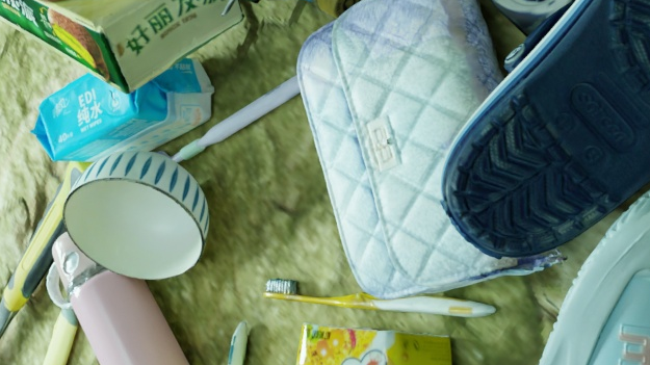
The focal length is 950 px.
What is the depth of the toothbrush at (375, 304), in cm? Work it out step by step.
Edge pixels: (265, 288), (494, 312)
True span parallel to the image plane ~ 16.2 cm
Span in pixels = sqrt((494 - 265)**2 + (312 - 288)**2) = 230 px
Distance from the camera = focal length * true span / span in pixels = 950 * 16.2 / 230 = 66.9 cm
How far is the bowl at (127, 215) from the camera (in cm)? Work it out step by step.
Edge pixels: (63, 216), (209, 216)
True span parallel to the image plane ~ 11.9 cm
Span in pixels = 209 - 63 = 146 px
Distance from the camera = focal length * true span / span in pixels = 950 * 11.9 / 146 = 77.4 cm
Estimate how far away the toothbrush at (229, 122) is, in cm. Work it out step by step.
Edge pixels: (174, 161), (299, 83)
True span parallel to the image plane ~ 11.7 cm
Span in pixels = sqrt((299 - 174)**2 + (161 - 83)**2) = 147 px
Distance from the camera = focal length * true span / span in pixels = 950 * 11.7 / 147 = 75.6 cm
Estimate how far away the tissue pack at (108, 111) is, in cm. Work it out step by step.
Edge pixels: (32, 130), (212, 95)
True span parallel to the image plane ~ 15.2 cm
Span in pixels = sqrt((212 - 32)**2 + (130 - 95)**2) = 183 px
Distance from the camera = focal length * true span / span in pixels = 950 * 15.2 / 183 = 78.9 cm
